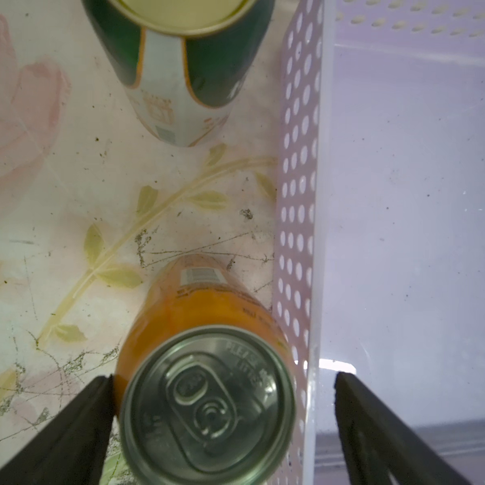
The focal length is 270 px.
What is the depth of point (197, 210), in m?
0.193
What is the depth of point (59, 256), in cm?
18.3
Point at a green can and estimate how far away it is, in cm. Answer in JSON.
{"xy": [181, 47], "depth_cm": 8.0}
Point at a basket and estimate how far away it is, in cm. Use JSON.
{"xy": [445, 283], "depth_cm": 22.1}
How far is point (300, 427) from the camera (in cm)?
12.7
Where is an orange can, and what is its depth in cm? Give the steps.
Position in the image: (203, 384)
Opposite edges: (116, 369), (287, 369)
Apparent size = 287 - 116 = 171 px
Actual size ≈ 5.4 cm
Depth = focal length × actual size / apparent size = 270 × 5.4 / 171 = 8.5 cm
